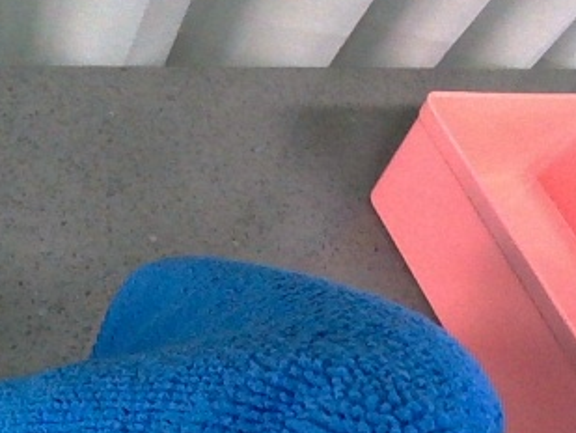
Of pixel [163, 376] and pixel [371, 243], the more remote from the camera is pixel [371, 243].
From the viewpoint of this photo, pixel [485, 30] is 76.3 cm away.
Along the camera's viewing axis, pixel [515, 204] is 68.7 cm out.
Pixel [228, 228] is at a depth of 51.2 cm.
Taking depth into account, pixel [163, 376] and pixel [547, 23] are 79.5 cm apart.
